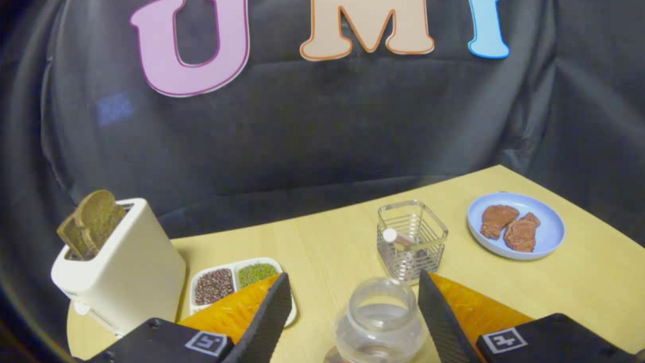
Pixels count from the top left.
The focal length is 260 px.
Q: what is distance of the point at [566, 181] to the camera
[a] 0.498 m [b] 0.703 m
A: [b]
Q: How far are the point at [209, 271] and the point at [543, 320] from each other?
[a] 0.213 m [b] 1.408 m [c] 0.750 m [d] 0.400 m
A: [d]
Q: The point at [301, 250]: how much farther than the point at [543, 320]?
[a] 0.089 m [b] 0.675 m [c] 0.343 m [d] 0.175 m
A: [c]
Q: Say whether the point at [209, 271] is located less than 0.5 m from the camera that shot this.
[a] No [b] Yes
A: [b]
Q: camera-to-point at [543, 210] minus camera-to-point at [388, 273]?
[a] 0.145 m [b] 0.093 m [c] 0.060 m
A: [c]
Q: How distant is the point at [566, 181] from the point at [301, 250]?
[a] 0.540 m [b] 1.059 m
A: [b]
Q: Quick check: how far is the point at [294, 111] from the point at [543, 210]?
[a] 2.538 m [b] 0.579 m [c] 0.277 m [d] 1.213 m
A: [b]
